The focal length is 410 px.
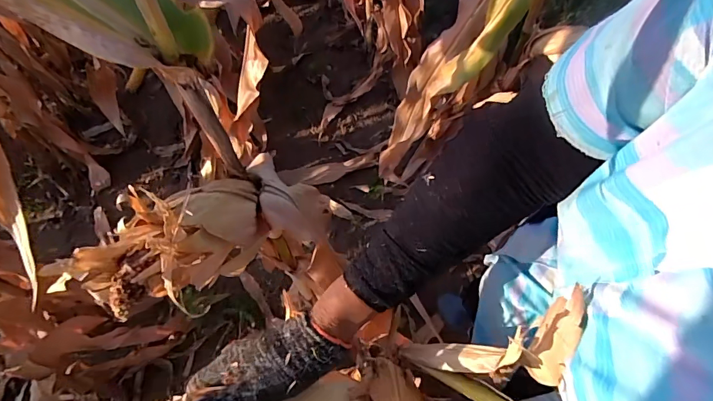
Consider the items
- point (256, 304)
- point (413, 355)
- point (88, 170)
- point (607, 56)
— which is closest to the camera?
point (607, 56)

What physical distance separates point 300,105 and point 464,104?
0.816 metres

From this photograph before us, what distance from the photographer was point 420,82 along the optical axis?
117.1cm

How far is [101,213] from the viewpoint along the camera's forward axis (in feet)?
5.165

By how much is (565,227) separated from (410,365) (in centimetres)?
21.9

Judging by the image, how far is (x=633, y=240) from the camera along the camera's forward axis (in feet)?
0.821

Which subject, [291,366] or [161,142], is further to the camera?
[161,142]

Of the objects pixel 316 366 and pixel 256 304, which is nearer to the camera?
pixel 316 366

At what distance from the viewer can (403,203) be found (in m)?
0.343

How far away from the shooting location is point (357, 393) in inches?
16.00

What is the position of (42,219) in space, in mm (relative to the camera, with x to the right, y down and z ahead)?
(-1212, 72, 1599)

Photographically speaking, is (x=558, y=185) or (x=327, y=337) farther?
(x=327, y=337)

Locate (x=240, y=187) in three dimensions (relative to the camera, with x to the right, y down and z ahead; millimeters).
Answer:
(-133, -14, 472)

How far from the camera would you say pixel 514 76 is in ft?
3.363

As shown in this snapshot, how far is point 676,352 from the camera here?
0.211m

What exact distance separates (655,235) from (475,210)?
114 millimetres

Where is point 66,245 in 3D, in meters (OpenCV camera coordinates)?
(-1.128, 0.173, 1.609)

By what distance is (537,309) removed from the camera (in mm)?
374

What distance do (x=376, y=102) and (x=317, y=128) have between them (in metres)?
0.279

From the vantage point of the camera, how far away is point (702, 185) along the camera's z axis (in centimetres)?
20.4

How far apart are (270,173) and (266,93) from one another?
4.318 feet

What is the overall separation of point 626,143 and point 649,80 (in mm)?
40

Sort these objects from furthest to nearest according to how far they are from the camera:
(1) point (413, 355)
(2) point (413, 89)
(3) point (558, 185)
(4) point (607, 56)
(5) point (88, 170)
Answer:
(5) point (88, 170), (2) point (413, 89), (1) point (413, 355), (3) point (558, 185), (4) point (607, 56)
